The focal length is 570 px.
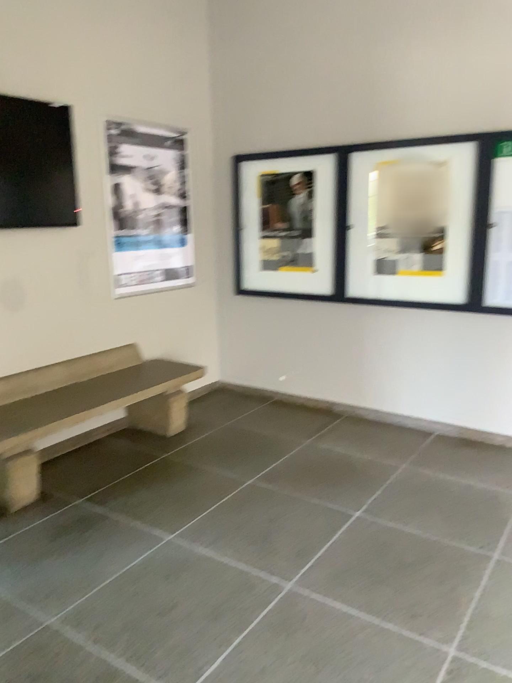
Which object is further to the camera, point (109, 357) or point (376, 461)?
point (109, 357)

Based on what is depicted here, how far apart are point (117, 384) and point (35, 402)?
1.93 ft

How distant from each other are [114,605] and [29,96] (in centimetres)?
281

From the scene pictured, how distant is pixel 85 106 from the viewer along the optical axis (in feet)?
12.0

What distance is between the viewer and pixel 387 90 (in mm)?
3854

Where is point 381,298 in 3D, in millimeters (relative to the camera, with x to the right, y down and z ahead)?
(920, -256, 4145)

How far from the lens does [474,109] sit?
3.57 meters

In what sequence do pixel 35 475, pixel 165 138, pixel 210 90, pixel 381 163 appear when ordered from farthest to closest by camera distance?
pixel 210 90 → pixel 165 138 → pixel 381 163 → pixel 35 475

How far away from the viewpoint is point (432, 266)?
390 centimetres

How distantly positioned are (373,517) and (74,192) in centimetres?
265

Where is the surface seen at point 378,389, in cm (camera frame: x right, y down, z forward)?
(93, 42, 429)

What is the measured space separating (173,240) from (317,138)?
1333 mm

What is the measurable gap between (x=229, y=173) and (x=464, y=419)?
2.64 metres

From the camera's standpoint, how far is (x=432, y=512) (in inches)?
115

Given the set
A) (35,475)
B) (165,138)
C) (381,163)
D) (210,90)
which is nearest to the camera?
(35,475)

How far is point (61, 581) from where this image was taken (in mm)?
2426

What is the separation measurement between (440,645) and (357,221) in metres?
2.85

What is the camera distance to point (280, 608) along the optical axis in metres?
2.24

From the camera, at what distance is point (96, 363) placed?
3.87m

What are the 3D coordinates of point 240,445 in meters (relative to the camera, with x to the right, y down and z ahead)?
(-0.10, 0.75, 3.81)

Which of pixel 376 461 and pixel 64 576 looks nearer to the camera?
pixel 64 576

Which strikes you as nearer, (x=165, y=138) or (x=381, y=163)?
(x=381, y=163)

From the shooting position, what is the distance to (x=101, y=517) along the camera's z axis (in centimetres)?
293
